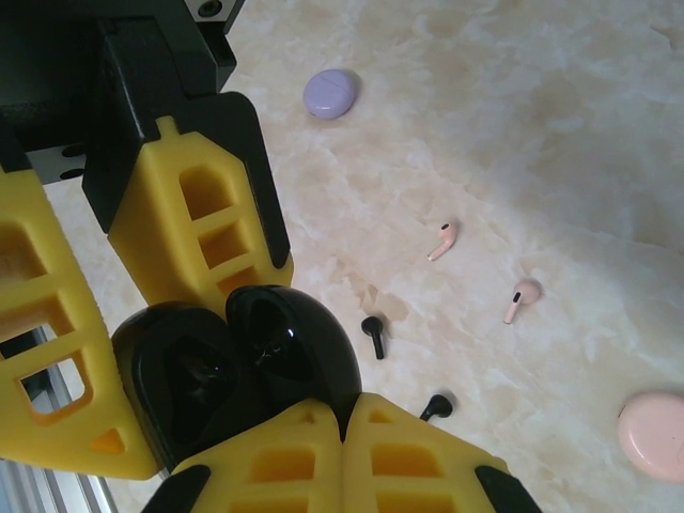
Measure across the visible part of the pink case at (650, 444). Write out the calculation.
Physical span ≈ 4.7 cm
Edges: (650, 391), (650, 475)
Span in the image = 475 − 391 = 84 px
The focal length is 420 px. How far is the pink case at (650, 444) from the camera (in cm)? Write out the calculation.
Distance = focal length × physical span / span in the image = 420 × 4.7 / 84 = 23.5 cm
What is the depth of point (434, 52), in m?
0.390
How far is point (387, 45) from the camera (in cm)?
40.9
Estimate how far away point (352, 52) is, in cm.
41.9
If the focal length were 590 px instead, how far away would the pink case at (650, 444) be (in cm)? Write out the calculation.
Distance = focal length × physical span / span in the image = 590 × 4.7 / 84 = 33.0 cm
